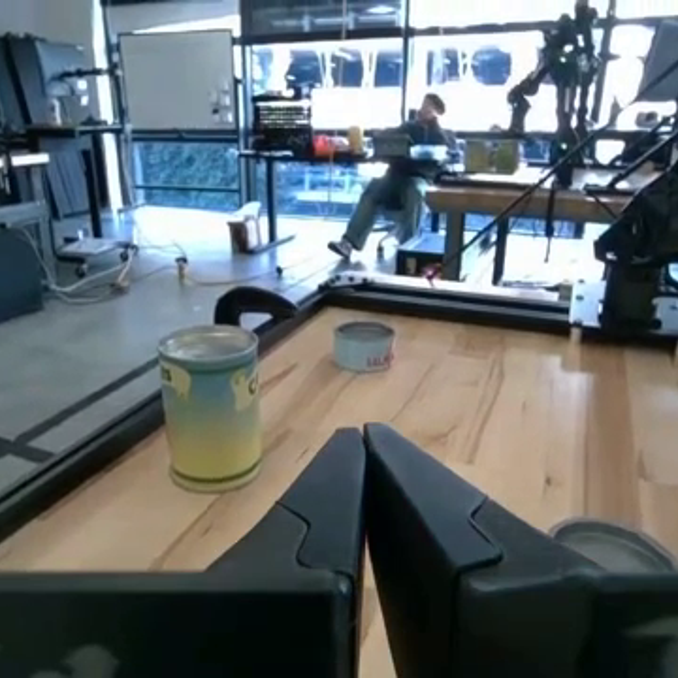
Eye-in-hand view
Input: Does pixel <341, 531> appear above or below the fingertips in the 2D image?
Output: In the 2D image, pixel <341, 531> is below the fingertips.
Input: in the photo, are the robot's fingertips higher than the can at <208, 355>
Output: No.
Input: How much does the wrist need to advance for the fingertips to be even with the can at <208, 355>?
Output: About 27.4 cm along the axis.
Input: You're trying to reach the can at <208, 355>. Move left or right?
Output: Confirmed: left.
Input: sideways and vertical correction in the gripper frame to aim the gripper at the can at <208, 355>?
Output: It's 7.3 cm left and 8.6 cm down in the gripper's frame.
